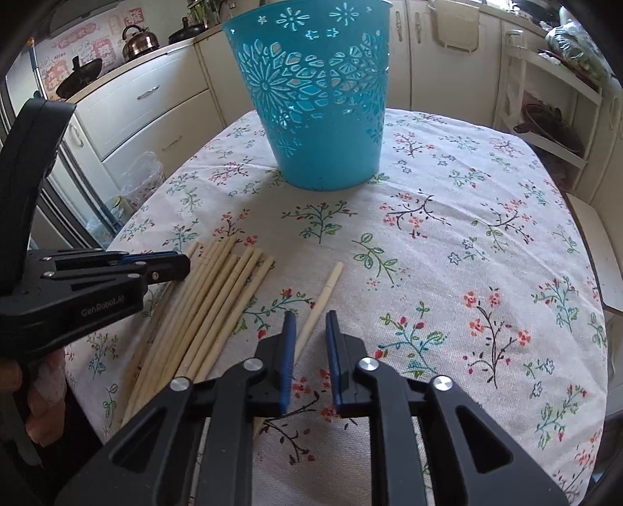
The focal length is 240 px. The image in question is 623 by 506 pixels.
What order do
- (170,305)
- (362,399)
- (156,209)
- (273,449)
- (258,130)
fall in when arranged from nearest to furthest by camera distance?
(362,399) → (273,449) → (170,305) → (156,209) → (258,130)

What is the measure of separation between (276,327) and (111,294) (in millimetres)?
92

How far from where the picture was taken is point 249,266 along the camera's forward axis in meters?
0.16

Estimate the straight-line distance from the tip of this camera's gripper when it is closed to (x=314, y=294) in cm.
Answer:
2.2

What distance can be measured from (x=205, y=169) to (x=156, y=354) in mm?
230

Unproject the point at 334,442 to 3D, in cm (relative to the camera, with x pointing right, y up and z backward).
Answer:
(1.1, -8.7, -9.0)

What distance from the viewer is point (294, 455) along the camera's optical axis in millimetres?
88

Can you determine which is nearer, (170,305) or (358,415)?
(358,415)

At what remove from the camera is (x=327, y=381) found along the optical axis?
0.364 ft

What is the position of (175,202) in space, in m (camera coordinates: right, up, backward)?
(-0.155, 0.067, -0.236)

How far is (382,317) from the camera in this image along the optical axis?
128mm

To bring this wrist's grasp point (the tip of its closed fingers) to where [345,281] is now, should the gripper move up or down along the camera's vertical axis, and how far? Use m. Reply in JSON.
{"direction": "up", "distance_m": 0.023}

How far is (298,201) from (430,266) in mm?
119

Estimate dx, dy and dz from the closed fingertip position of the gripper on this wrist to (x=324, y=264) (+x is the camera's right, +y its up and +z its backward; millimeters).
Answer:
(7, 34, -27)

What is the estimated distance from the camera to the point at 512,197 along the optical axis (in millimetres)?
165

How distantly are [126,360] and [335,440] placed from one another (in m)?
0.15

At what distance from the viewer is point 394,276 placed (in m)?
0.14

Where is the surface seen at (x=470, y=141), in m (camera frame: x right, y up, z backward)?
(0.205, 0.155, -0.232)

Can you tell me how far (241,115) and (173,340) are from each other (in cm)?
144.3

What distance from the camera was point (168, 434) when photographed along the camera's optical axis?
0.04 meters

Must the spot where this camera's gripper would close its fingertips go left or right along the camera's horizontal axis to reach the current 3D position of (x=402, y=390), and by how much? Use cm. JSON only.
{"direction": "right", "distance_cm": 2.6}

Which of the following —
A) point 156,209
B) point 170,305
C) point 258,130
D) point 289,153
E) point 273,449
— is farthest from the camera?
point 258,130

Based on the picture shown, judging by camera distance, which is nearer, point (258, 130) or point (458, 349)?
point (458, 349)

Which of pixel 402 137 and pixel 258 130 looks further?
pixel 258 130

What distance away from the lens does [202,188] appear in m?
0.24

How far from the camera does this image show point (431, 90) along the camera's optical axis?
0.69 m

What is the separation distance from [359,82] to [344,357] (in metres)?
0.16
